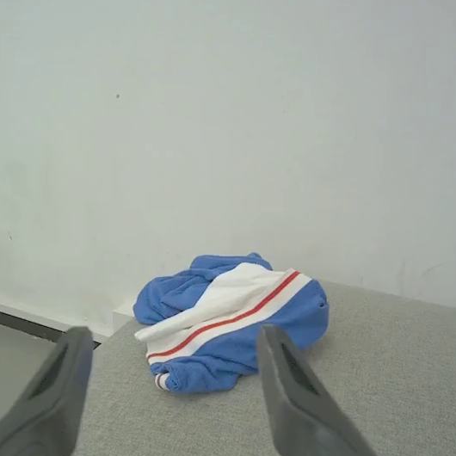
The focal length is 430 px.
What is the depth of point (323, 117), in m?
0.62
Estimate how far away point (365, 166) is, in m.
0.62
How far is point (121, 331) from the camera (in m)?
0.46
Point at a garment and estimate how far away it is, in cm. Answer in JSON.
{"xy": [209, 306], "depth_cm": 37.2}
